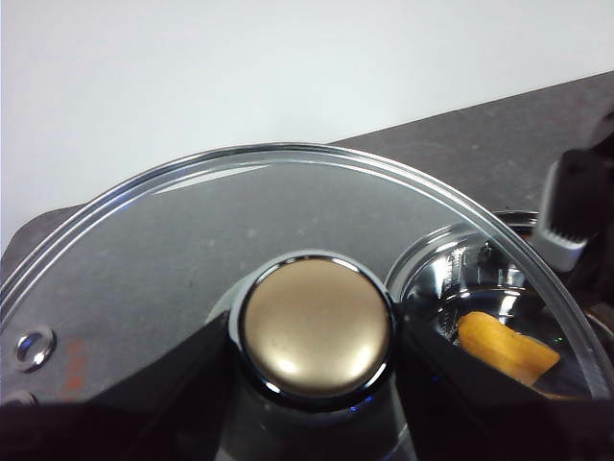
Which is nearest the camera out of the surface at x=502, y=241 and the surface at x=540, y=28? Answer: surface at x=502, y=241
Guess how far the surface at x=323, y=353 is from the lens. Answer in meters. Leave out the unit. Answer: 0.098
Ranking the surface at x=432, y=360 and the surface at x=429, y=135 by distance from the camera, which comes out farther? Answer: surface at x=429, y=135
